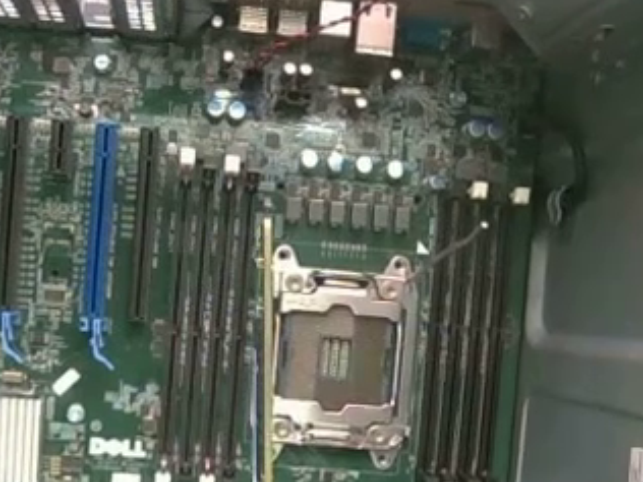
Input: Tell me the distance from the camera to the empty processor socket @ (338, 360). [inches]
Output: 15.1
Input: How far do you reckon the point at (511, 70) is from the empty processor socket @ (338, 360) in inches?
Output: 6.5
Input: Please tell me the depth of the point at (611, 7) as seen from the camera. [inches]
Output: 12.1
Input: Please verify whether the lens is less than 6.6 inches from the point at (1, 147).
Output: Nope
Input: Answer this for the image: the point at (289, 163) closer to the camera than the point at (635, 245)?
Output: Nope
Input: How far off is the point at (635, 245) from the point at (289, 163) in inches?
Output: 6.1
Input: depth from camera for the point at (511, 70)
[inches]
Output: 16.2
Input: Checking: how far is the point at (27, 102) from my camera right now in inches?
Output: 14.6
